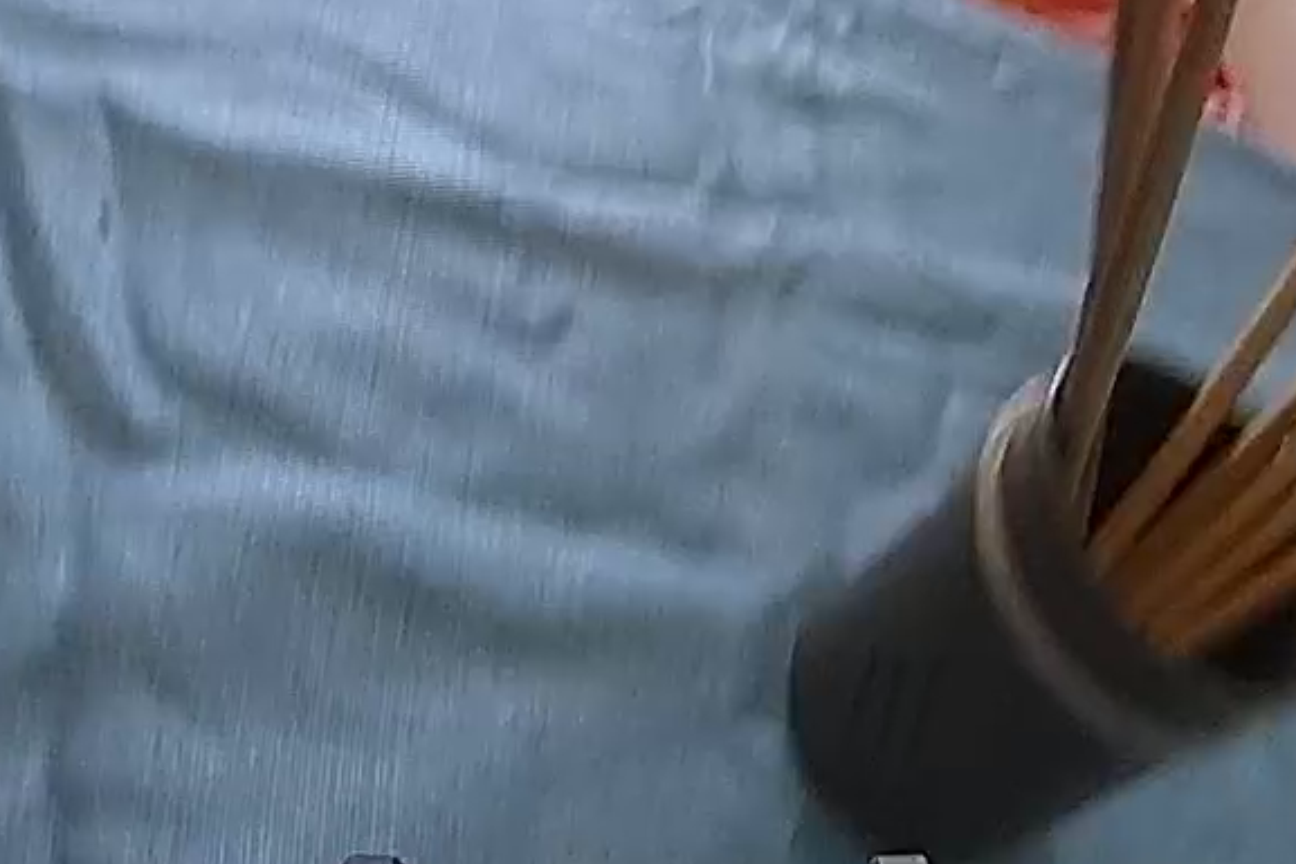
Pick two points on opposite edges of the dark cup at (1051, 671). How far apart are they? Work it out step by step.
Physical size ~ 6.9 cm
Edge pixels: (906, 530), (1150, 766)
Size in the image = sqrt((1150 - 906)**2 + (766 - 530)**2) = 339 px
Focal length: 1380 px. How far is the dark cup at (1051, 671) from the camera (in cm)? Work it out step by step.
Distance = focal length * physical size / size in the image = 1380 * 6.9 / 339 = 28.1 cm
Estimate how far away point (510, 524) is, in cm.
31.0
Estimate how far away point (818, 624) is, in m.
0.31
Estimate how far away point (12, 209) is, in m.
0.29
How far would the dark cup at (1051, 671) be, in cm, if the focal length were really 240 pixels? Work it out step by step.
Distance = focal length * physical size / size in the image = 240 * 6.9 / 339 = 4.9 cm
